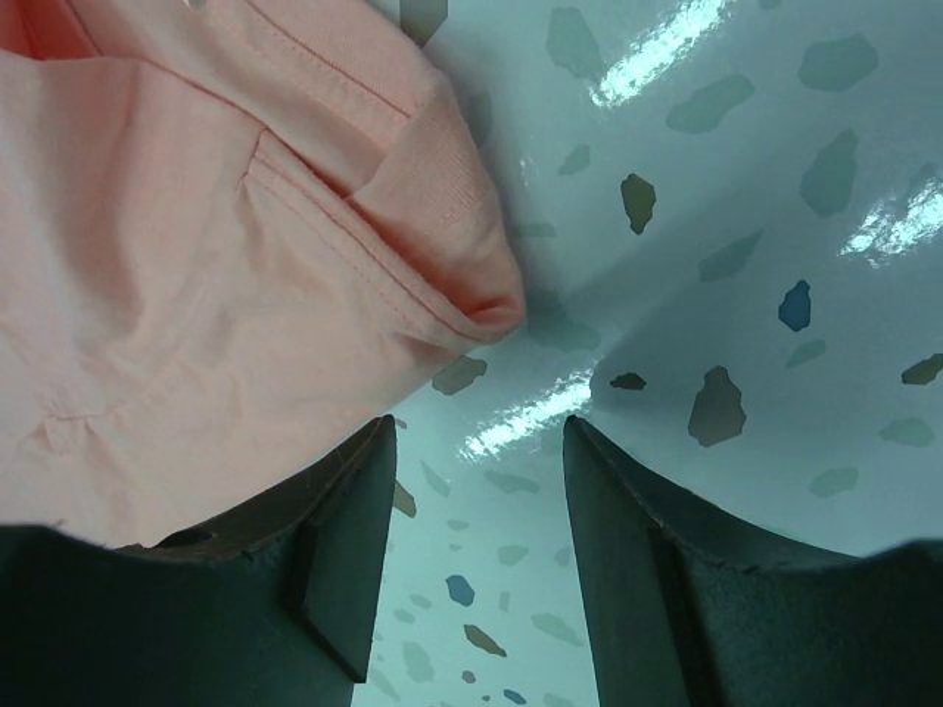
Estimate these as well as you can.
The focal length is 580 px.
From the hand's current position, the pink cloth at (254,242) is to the left.
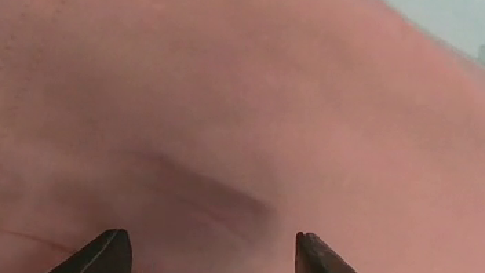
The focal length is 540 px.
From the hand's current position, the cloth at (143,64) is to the left.
